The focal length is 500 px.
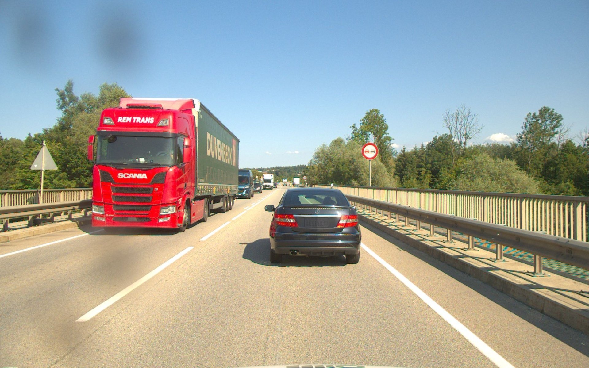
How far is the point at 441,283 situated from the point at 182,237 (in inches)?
321

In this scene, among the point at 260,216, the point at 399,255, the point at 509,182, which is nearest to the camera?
the point at 399,255

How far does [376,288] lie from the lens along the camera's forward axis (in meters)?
7.16

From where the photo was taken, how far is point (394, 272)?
27.4ft

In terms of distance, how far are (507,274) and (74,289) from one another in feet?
20.5

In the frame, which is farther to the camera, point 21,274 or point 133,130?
point 133,130

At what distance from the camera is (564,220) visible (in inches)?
337

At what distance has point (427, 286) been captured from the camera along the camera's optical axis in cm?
728

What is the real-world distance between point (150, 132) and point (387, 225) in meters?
7.60

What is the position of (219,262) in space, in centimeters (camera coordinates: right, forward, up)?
(-153, 947, -148)

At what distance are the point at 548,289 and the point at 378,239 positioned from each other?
7173 mm

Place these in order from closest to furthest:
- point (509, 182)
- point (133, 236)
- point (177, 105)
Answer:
point (133, 236), point (177, 105), point (509, 182)

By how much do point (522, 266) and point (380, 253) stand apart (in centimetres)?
337

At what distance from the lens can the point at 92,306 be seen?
239 inches

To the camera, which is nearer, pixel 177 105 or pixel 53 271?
pixel 53 271

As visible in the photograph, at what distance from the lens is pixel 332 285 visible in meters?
7.43

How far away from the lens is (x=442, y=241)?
11.2m

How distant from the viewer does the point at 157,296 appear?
6.59 meters

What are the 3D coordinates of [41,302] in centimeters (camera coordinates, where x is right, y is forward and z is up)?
(-328, 630, -147)

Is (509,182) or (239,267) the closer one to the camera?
(239,267)

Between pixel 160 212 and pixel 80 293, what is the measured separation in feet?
24.1

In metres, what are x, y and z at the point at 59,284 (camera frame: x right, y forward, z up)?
(-3.58, 7.40, -1.47)

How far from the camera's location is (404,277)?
25.9 feet
